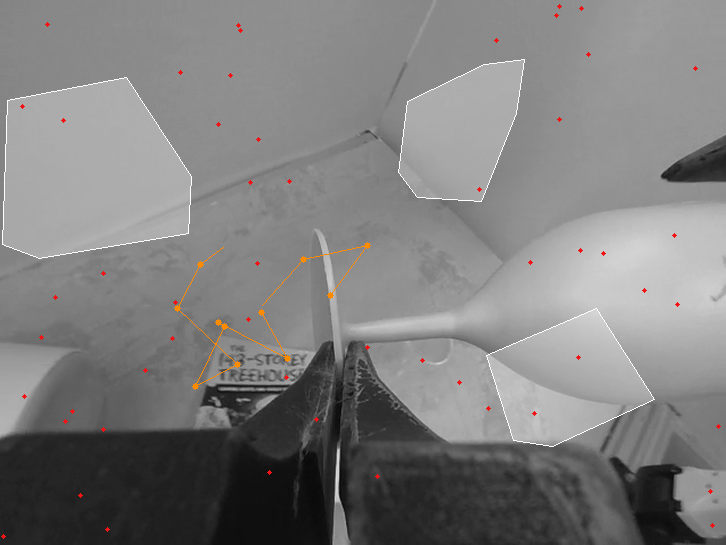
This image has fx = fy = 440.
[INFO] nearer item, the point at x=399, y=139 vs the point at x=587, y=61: the point at x=587, y=61
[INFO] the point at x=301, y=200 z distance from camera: 776 mm
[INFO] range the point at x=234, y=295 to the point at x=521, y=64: 592 mm
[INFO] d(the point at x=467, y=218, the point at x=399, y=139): 229 mm
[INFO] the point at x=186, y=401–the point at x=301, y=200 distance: 388 mm
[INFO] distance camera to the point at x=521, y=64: 724 mm
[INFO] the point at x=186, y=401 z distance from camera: 536 mm
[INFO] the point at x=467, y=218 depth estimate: 918 mm
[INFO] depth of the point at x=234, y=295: 634 mm
